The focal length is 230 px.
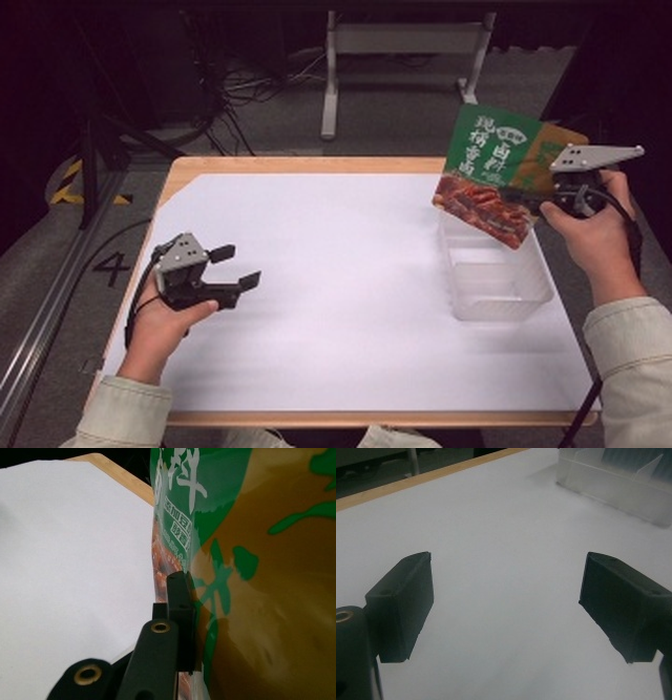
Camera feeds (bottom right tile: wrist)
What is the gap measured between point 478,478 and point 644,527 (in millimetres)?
296

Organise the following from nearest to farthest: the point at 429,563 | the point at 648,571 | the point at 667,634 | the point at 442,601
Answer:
the point at 667,634
the point at 429,563
the point at 442,601
the point at 648,571

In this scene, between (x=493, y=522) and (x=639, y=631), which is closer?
(x=639, y=631)

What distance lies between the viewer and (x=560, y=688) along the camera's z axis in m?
0.180

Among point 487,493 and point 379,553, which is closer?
point 379,553

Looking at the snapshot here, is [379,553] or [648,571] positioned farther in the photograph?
[648,571]

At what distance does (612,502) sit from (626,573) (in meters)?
0.355

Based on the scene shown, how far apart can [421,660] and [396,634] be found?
0.413ft

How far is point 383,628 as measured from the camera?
0.235 ft

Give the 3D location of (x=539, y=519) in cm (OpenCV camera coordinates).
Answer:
(5.3, -8.2, 35.1)

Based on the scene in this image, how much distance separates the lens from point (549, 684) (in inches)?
7.13

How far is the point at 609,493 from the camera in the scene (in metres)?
0.385

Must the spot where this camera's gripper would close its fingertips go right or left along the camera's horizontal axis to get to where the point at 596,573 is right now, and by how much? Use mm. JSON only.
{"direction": "right", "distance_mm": 39}

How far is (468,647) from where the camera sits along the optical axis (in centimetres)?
19.6

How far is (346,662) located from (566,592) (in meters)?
0.227

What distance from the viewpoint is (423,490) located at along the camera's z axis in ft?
1.256

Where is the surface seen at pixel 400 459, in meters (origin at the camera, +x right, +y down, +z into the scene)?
(-0.889, -0.988, 1.903)

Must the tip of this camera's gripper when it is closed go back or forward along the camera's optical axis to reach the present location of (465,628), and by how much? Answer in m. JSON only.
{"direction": "forward", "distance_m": 0.101}

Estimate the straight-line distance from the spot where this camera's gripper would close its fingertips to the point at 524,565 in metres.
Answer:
0.171

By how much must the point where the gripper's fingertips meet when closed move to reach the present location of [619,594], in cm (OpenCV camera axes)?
(4.2, 1.2, -2.3)

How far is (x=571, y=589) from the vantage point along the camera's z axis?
0.257 meters

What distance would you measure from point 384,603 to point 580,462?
1.485 feet

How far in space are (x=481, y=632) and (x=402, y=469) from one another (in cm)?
205.5

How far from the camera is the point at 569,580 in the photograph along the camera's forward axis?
265 millimetres

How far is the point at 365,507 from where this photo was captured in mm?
331

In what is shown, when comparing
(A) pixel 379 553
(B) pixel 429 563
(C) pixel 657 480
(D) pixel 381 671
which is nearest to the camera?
(B) pixel 429 563

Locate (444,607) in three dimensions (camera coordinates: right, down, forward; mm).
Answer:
(-59, 33, 222)
